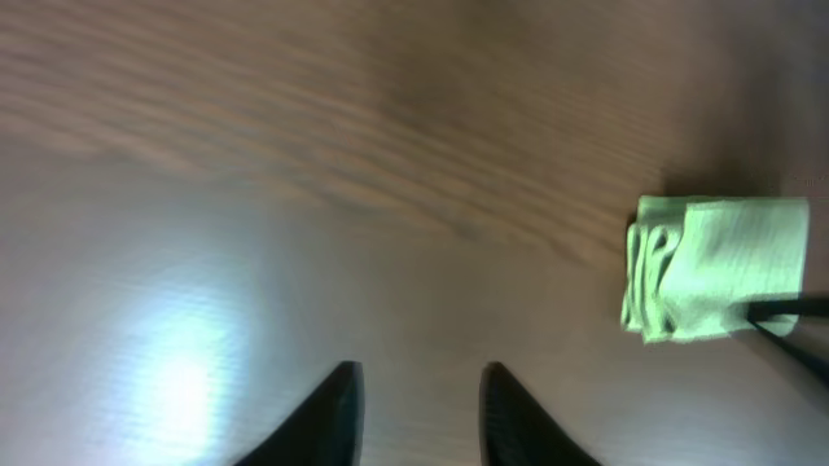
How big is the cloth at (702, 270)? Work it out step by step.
Physical span ≈ 13.9 cm
Opposite edges: (627, 269), (801, 272)
Apparent span = √((801 - 627)² + (272 - 269)²) = 174 px
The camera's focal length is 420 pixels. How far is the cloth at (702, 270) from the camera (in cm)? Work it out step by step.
Distance = focal length × physical span / apparent span = 420 × 13.9 / 174 = 33.6 cm
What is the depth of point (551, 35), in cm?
29.8
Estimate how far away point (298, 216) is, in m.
0.27
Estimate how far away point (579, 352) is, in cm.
34.2
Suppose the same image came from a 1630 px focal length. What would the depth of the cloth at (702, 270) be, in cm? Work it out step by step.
Distance = focal length × physical span / apparent span = 1630 × 13.9 / 174 = 130.2 cm
